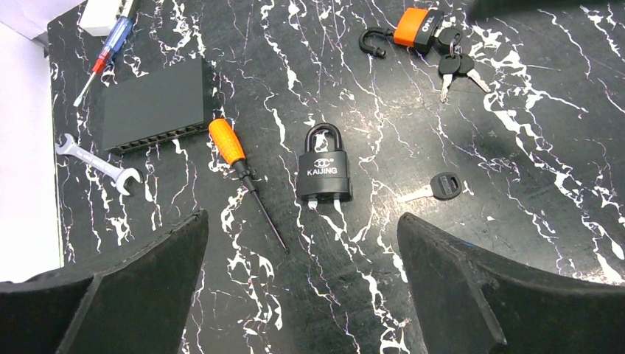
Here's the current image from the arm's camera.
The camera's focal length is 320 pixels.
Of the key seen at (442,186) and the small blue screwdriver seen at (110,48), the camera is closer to the key.
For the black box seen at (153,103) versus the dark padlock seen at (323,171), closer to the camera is the dark padlock.
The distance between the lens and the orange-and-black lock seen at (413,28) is 13.9 inches.
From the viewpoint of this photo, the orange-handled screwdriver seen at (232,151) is 14.7 inches away.
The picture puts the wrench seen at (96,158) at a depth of 17.9 inches.
